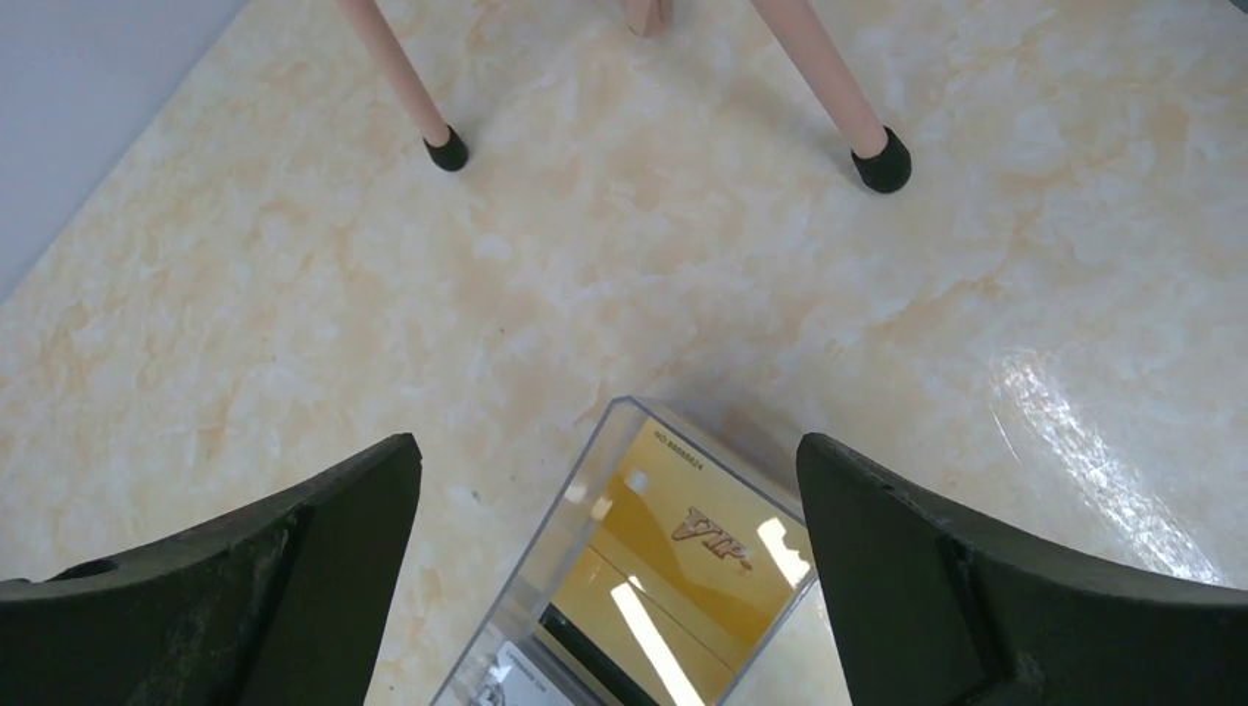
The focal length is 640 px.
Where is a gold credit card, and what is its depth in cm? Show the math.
Pixel: (690, 567)
Opposite edges: (601, 522), (764, 635)
Size in pixels = sqrt((764 - 601)^2 + (635 - 522)^2) = 198 px
Actual size: about 8.1 cm
Depth = focal length * actual size / size in pixels = 640 * 8.1 / 198 = 26.2 cm
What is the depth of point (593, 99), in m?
0.332
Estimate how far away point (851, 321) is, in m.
0.271
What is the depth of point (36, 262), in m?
0.548
